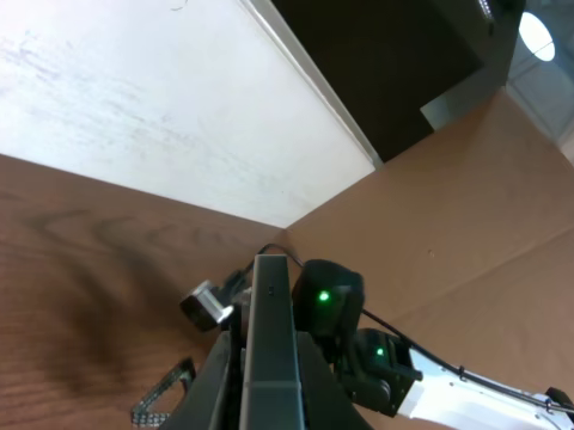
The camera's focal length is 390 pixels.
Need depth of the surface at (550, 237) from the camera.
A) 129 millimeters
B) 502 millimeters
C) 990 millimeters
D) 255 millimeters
C
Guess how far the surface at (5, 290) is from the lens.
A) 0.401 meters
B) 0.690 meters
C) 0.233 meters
A
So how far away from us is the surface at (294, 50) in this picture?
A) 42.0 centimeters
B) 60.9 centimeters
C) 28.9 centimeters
B
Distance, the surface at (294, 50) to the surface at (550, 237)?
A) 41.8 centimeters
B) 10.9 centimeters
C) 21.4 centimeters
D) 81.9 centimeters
D
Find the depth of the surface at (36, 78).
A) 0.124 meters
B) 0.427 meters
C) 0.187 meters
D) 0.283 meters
B
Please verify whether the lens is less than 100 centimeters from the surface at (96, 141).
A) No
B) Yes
B
